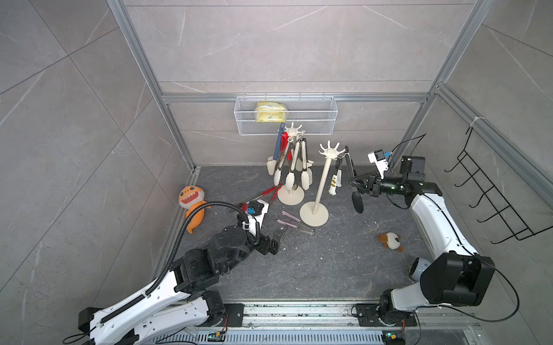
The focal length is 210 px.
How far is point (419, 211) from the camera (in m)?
0.556
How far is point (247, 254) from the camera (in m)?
0.522
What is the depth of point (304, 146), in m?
0.806
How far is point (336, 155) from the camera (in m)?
0.708
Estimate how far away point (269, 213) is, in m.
1.028
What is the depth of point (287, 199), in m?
1.086
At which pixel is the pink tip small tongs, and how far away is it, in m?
(304, 228), 0.981 m
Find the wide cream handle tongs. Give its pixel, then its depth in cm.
(304, 174), 87.6 cm
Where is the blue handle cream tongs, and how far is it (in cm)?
(271, 163), 91.4 cm
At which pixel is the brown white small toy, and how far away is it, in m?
(391, 241), 0.903 m
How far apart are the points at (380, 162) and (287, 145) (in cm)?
32.9
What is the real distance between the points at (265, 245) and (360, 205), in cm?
40.3
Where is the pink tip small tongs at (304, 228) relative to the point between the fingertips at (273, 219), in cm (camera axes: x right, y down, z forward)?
13.1, 10.0, 34.4
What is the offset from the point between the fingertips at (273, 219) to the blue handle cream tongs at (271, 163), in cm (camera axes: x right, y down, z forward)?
-1.8, -19.6, 27.7
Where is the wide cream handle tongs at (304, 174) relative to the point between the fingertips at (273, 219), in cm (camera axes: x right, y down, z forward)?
12.2, -14.6, 23.8
